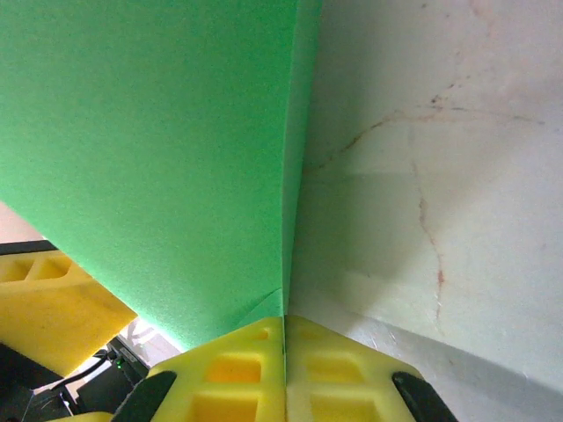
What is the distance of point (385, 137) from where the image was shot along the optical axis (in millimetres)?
68

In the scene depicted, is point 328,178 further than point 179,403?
Yes

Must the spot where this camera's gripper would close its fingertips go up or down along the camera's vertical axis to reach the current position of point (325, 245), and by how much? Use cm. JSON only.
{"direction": "up", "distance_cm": 2.4}

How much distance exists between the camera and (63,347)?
0.131 meters

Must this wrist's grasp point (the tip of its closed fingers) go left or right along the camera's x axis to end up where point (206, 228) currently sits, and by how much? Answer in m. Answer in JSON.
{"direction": "left", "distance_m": 0.020}

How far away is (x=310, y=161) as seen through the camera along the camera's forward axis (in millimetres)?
85

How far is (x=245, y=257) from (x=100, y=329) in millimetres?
76

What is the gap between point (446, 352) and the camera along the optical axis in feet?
0.263

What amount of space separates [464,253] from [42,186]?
99mm

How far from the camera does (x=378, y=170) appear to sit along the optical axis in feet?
0.238

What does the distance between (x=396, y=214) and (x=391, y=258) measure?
0.039 feet

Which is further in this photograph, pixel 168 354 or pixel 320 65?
pixel 168 354

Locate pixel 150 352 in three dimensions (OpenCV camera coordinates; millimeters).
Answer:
(-130, 143, 347)

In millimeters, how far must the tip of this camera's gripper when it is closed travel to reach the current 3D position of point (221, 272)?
24

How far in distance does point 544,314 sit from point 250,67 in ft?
0.229

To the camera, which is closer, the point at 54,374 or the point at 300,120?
the point at 300,120

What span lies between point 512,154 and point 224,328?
94 millimetres

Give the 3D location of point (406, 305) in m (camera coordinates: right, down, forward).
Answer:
(0.031, 0.023, 0.083)

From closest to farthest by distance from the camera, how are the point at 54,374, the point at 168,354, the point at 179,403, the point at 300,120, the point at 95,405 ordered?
the point at 179,403, the point at 300,120, the point at 54,374, the point at 168,354, the point at 95,405

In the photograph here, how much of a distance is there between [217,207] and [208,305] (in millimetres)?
38

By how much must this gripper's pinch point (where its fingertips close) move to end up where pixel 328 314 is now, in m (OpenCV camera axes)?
(0.014, -0.002, 0.012)

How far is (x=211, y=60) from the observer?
0.215ft

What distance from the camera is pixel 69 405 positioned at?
15.29 inches

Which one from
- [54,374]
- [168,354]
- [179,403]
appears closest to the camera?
[179,403]

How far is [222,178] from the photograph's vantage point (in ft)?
0.261

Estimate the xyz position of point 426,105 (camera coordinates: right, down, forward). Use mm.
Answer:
(26, -19, 60)

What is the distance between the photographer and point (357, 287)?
92 mm
